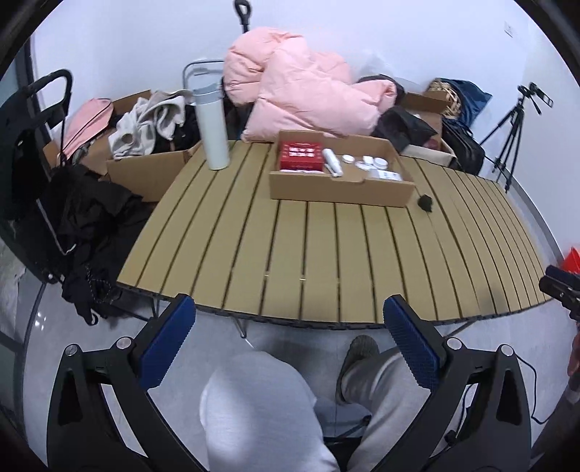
<question>What's the distance from my viewpoint to the point at (288, 105)? Answer in mm. Roughly is fine. Just the number.</question>
<answer>540</answer>
<question>What's the distance from my viewpoint to the point at (303, 255)? Answer in mm. Roughly is fine. Just the number.</question>
<answer>379</answer>
<question>What's the distance from my viewpoint to the white tumbler at (213, 129)? Answer in mm. Roughly is fine. Just the number.</question>
<answer>463</answer>
<question>What's the distance from my viewpoint to the slatted table at (326, 254)? Answer in mm. Roughly is fine. Just the number.</question>
<answer>379</answer>
<question>What's the distance from my viewpoint to the white bottle at (332, 162)? Answer in mm. Roughly is fine. Just the number.</question>
<answer>527</answer>
<question>What's the distance from my viewpoint to the red box at (300, 156)? Answer in mm. Roughly is fine. Just the number.</question>
<answer>523</answer>
<question>I'd like to know the distance between the white bottle at (332, 162) and the pink jacket at (301, 98). Answer in mm. Roughly is fine. Just the number.</question>
<answer>200</answer>
<question>Depth estimate for the point at (171, 373), please. Answer in mm. Roughly is fine. Just the number.</question>
<answer>597</answer>
